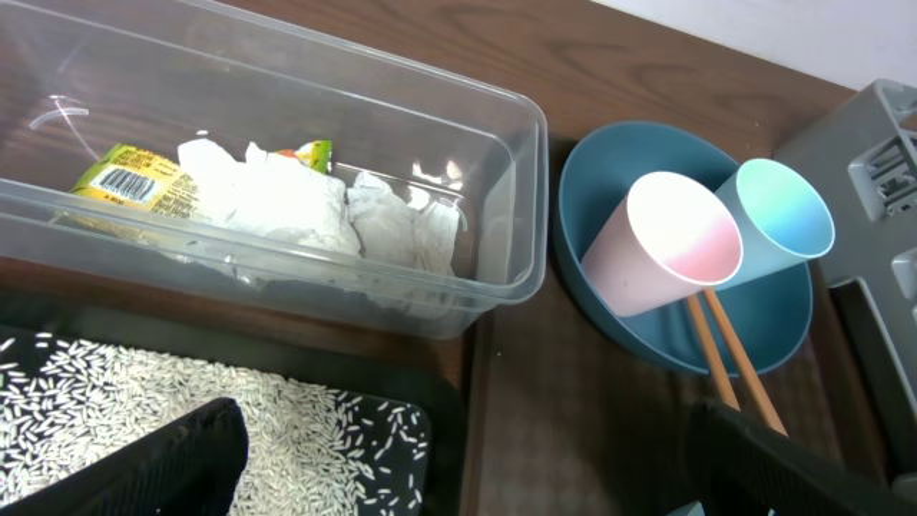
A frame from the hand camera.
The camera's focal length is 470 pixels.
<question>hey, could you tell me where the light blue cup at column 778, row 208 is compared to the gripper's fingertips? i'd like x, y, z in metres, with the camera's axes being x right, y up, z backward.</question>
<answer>(0.229, 0.070, -0.237)</answer>
